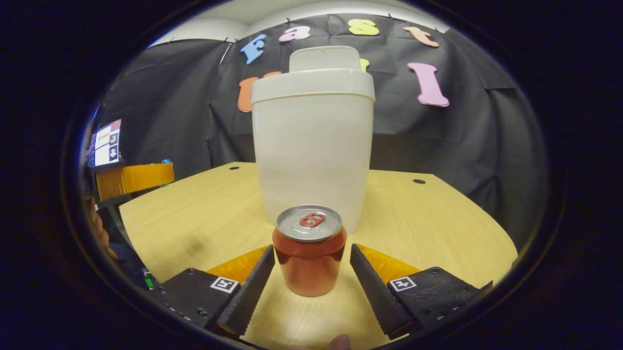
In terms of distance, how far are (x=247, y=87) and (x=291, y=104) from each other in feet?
2.884

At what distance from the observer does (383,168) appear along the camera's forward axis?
67.3 cm

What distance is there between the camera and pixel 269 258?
0.125m

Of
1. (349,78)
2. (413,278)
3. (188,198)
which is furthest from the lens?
(188,198)

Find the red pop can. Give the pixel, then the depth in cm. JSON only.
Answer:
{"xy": [309, 250], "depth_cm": 10.5}

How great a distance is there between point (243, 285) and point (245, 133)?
0.944 m

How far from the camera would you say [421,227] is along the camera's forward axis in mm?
246

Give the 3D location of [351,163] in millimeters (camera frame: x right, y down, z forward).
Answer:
(54, -28, 215)

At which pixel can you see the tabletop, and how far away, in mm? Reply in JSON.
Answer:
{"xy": [204, 214], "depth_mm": 302}

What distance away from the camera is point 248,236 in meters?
0.242

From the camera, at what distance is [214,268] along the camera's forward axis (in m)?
0.081

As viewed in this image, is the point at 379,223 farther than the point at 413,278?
Yes

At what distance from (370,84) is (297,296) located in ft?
1.100

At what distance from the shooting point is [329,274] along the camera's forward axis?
120mm

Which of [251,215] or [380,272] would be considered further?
[251,215]

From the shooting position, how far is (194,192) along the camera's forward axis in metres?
0.436

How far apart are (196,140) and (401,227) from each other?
4.025 feet

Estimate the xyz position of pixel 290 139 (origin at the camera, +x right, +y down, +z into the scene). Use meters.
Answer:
(-0.033, -0.067, 0.216)

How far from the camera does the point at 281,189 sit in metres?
0.254
